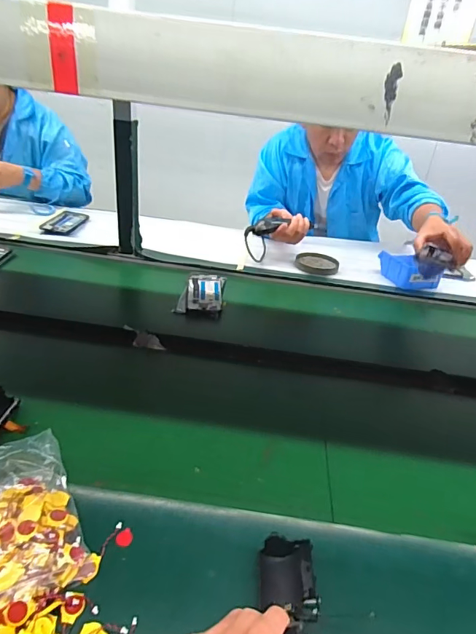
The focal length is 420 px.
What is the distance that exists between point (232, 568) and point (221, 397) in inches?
15.87

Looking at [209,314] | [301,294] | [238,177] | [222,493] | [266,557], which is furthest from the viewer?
[238,177]

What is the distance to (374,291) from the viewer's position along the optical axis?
1.109m

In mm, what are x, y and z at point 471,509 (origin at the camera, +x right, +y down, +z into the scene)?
(286, 236, 515)

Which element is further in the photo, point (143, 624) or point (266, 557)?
point (266, 557)

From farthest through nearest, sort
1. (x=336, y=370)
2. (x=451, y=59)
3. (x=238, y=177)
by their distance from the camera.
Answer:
1. (x=238, y=177)
2. (x=336, y=370)
3. (x=451, y=59)

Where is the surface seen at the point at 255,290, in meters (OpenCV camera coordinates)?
(0.044, -0.067, 1.044)

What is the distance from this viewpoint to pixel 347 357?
1.233 m

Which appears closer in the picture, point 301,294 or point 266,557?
point 266,557

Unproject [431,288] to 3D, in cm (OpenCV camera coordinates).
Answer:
(49.4, -7.3, 106.8)

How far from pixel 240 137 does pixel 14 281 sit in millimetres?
1589

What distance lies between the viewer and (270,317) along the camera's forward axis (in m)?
1.203

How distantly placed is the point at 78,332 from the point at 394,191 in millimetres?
917

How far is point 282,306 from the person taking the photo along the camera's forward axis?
1083 millimetres

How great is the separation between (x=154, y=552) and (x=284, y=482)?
18.0cm

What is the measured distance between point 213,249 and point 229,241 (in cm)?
6.8

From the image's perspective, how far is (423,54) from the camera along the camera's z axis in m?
0.248

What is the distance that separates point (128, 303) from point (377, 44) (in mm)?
923

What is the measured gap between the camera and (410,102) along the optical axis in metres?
0.261

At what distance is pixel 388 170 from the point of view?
1203 millimetres

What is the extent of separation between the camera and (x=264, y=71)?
0.262 metres

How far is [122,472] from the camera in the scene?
1.678 ft

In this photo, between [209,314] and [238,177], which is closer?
[209,314]
